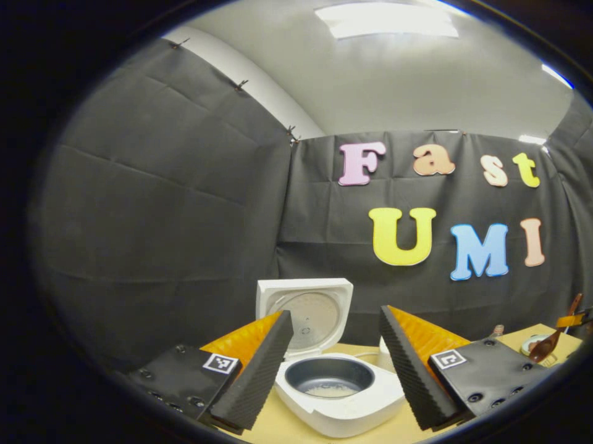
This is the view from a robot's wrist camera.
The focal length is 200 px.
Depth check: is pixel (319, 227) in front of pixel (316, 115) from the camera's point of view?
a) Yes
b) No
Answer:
a
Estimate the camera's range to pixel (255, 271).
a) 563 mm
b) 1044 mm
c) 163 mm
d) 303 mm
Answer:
b
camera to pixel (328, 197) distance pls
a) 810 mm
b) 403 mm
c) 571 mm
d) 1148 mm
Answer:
d
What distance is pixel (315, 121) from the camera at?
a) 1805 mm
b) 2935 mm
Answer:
b
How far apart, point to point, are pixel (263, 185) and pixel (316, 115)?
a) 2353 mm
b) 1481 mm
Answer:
a
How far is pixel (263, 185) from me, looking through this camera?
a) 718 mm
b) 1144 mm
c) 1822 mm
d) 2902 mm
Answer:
b
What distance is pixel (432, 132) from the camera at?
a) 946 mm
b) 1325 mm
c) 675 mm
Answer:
a
